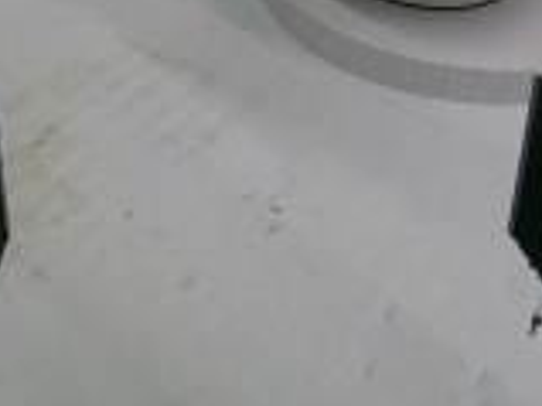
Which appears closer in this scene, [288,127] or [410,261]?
[410,261]

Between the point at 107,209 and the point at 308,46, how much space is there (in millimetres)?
110

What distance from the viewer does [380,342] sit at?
19.9cm

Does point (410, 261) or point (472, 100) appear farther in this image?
point (472, 100)

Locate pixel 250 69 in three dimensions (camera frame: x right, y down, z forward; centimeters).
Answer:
(-0.8, -4.9, 27.4)

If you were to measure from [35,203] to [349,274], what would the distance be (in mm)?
96

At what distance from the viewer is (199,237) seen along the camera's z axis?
0.215m

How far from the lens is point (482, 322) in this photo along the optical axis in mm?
207

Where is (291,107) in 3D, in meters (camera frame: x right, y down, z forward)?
(0.007, -0.034, 0.263)

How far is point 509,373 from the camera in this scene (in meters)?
0.197

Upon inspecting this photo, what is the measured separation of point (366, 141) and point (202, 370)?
0.346 feet

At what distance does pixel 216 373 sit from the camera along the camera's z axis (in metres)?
0.184

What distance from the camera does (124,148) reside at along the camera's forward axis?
0.780 feet

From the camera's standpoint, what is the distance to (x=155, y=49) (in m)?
0.278

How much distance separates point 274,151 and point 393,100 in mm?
53

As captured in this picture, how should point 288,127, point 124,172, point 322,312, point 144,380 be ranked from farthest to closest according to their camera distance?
point 288,127 > point 124,172 > point 322,312 > point 144,380

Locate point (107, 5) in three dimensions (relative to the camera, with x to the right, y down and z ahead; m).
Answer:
(-0.068, -0.082, 0.297)

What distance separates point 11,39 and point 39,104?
45 mm

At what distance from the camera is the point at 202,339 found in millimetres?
191

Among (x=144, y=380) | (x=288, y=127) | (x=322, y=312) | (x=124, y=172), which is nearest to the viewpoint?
(x=144, y=380)

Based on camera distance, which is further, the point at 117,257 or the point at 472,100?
the point at 472,100

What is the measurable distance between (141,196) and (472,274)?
0.099 m

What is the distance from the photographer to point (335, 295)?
0.683ft
